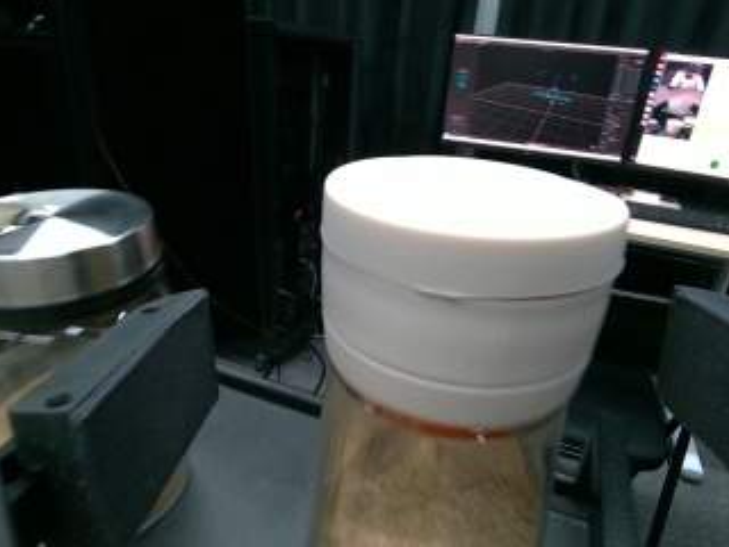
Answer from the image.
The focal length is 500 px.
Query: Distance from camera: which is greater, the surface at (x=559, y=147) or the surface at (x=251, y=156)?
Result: the surface at (x=559, y=147)
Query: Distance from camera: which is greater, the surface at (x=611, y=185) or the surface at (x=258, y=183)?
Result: the surface at (x=611, y=185)
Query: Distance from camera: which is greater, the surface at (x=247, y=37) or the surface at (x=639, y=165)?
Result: the surface at (x=639, y=165)
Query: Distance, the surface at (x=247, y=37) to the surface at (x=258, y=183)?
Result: ~0.39 m
